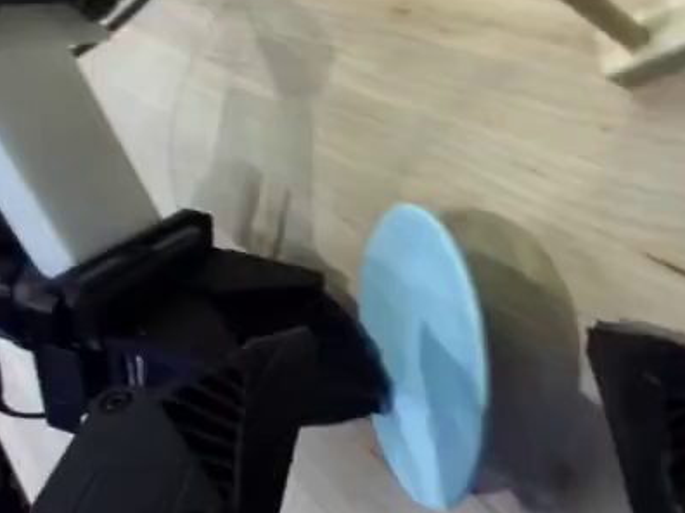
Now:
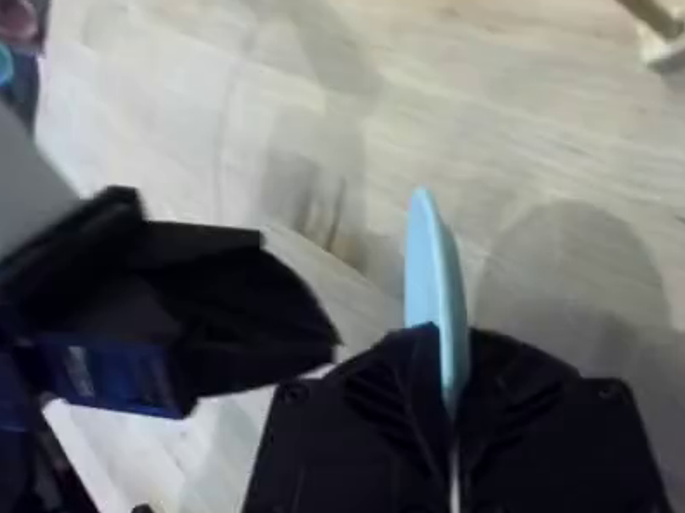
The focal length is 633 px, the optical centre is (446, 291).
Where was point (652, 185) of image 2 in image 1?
[615, 214]
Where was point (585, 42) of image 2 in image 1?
[545, 49]
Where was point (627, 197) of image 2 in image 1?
[587, 226]
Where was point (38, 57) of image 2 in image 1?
out of view
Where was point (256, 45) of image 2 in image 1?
[209, 44]
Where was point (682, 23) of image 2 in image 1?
[647, 30]
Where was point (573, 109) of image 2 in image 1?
[531, 124]
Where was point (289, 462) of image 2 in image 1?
on the gripper
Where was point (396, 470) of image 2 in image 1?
on the gripper
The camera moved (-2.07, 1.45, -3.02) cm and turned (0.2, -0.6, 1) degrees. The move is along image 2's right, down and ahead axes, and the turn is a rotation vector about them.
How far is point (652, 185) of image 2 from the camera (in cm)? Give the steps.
Same point in image 1: (615, 214)
Lens distortion: small
Without the rotation = (615, 214) rotated by (-0.2, 0.6, -1) degrees = (621, 213)
Disparity in x = 621 - 652 = -31 px
Pixels from centre = 621 - 446 = 175 px
Depth = (focal length × move right - pixels from centre × move ahead) / disparity = (633 × (-2.07) - 175 × (-3.02)) / (-31) = (-1310.31 - (-528.5)) / (-31) = -781.81 / (-31) = 25.2 cm
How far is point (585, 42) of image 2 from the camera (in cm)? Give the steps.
Same point in image 1: (545, 49)
Lens distortion: small
Without the rotation = (545, 49) rotated by (-0.2, 0.6, -1) degrees = (547, 49)
Disparity in x = 547 - 585 = -38 px
Pixels from centre = 547 - 446 = 101 px
Depth = (focal length × move right - pixels from centre × move ahead) / disparity = (633 × (-2.07) - 101 × (-3.02)) / (-38) = (-1310.31 - (-305.02)) / (-38) = -1005.29 / (-38) = 26.5 cm
